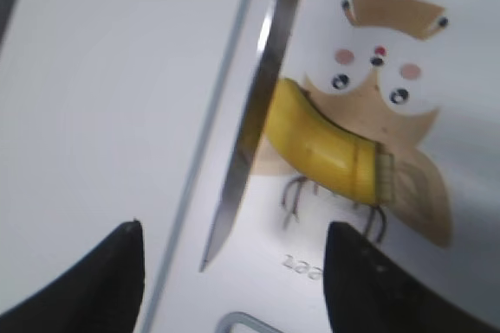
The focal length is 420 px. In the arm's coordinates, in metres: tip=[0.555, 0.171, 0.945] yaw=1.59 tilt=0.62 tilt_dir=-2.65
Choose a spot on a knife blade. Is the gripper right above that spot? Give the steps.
Knife blade: at (268, 93)
Going straight down, the gripper lands at: (307, 238)
Offset right in the picture: about -0.019 m
Offset up in the picture: about 0.090 m
Picture right, in the arm's axes = (cos(yaw), sin(yaw)) = (cos(1.59), sin(1.59)) = (-0.019, 1.000)
Picture up, in the arm's axes = (-sin(yaw), cos(yaw)) = (-1.000, -0.019)
Move = offset right * picture right + offset up * picture up = -0.019 * (-0.019, 1.000) + 0.090 * (-1.000, -0.019) = (-0.090, -0.021) m
New position = tip + move = (0.555, 0.171) + (-0.090, -0.021) = (0.465, 0.150) m
Length of the move = sqrt((-0.090)^2 + (-0.021)^2) = 0.092 m
Lined up (within 0.02 m)? 0.092 >= 0.02, so no
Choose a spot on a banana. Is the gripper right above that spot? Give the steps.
Banana: at (323, 144)
Going straight down, the gripper lands at: (307, 238)
Offset right in the picture: about 0.015 m
Offset up in the picture: about 0.054 m
Picture right, in the arm's axes = (cos(yaw), sin(yaw)) = (cos(1.59), sin(1.59)) = (-0.019, 1.000)
Picture up, in the arm's axes = (-sin(yaw), cos(yaw)) = (-1.000, -0.019)
Move = offset right * picture right + offset up * picture up = 0.015 * (-0.019, 1.000) + 0.054 * (-1.000, -0.019) = (-0.054, 0.014) m
New position = tip + move = (0.555, 0.171) + (-0.054, 0.014) = (0.501, 0.185) m
Length of the move = sqrt((-0.054)^2 + 0.014^2) = 0.056 m
Lined up (within 0.02 m)? 0.056 >= 0.02, so no
